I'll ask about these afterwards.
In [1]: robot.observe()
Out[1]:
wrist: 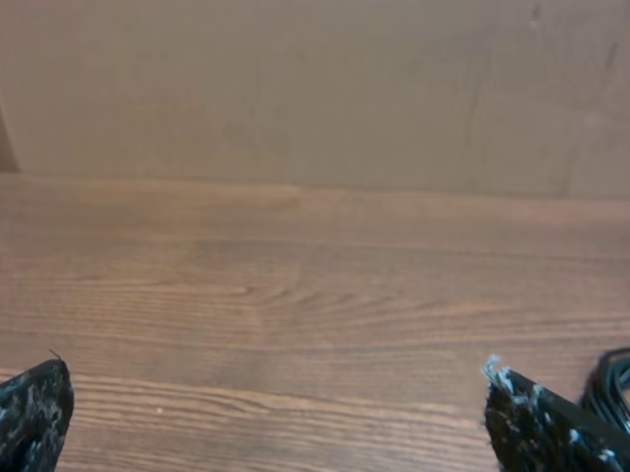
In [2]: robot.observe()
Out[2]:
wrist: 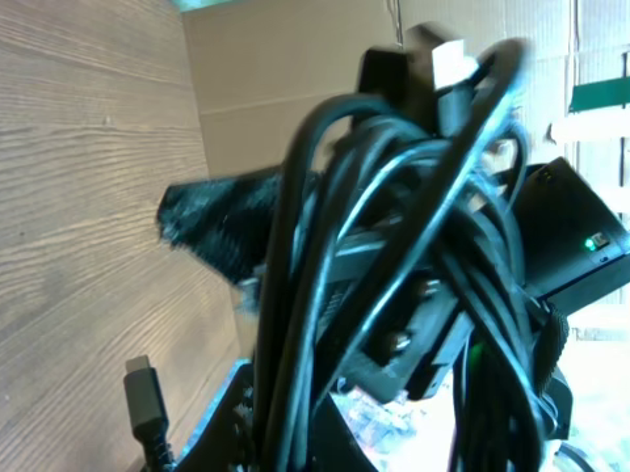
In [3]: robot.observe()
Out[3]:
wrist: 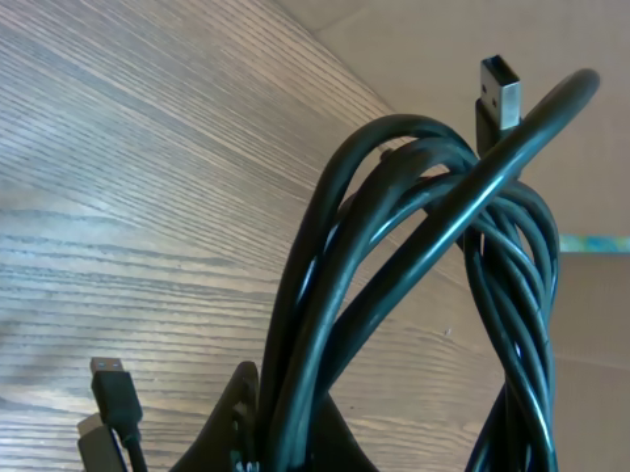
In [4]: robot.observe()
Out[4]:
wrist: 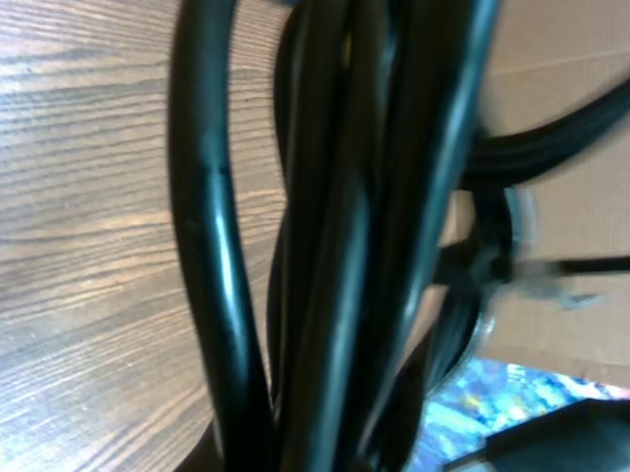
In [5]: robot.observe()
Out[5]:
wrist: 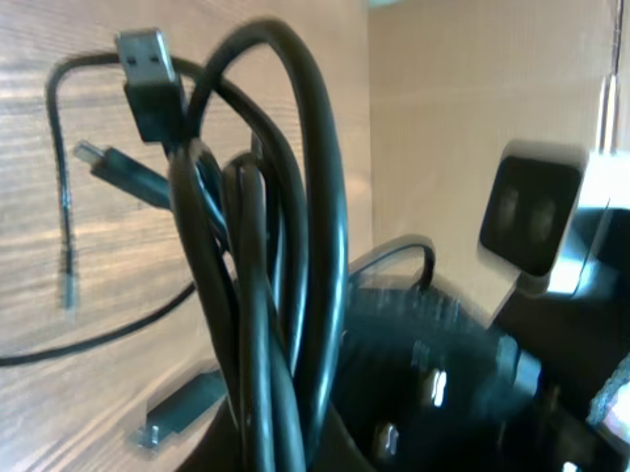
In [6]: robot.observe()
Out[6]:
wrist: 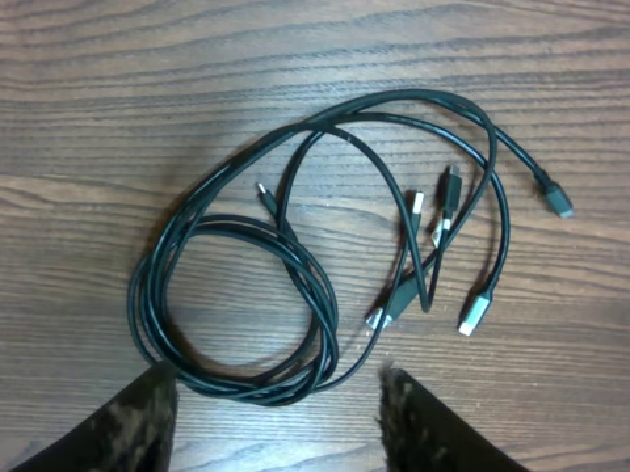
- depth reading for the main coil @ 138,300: 0.244 m.
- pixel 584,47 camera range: 0.270 m.
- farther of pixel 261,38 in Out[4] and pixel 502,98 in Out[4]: Pixel 502,98 in Out[4].
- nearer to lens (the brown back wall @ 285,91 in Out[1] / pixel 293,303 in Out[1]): Pixel 293,303 in Out[1].
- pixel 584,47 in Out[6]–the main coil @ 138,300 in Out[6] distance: 0.310 m.
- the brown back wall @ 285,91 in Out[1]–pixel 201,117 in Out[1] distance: 0.125 m.
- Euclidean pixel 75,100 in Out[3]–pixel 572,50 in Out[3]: 0.434 m.
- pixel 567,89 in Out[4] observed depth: 0.781 m.
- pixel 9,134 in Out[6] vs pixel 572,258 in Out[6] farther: Pixel 572,258 in Out[6].
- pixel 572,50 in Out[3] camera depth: 0.413 m.
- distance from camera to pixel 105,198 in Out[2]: 0.579 m.
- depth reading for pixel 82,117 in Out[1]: 0.600 m.
